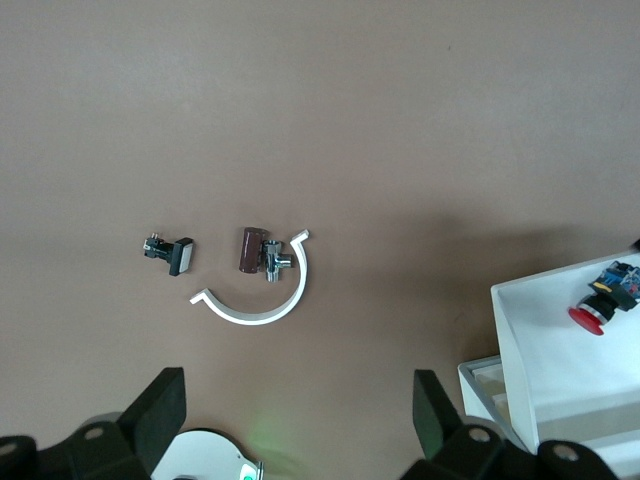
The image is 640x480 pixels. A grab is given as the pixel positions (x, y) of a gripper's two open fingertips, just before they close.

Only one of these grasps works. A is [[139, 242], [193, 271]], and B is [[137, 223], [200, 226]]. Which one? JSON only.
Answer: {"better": "A", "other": "misses"}

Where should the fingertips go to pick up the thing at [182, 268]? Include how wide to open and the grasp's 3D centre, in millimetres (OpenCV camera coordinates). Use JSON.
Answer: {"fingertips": [[174, 281], [180, 226]], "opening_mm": 83, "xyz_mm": [-210, 15, 559]}

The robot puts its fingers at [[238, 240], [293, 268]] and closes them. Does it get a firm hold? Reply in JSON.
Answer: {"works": true}

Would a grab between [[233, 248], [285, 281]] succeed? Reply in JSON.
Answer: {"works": true}

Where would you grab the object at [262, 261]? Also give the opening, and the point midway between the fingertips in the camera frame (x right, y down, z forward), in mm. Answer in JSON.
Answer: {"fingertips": [[239, 236], [290, 271]], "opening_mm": 89, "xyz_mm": [-84, 14, 562]}

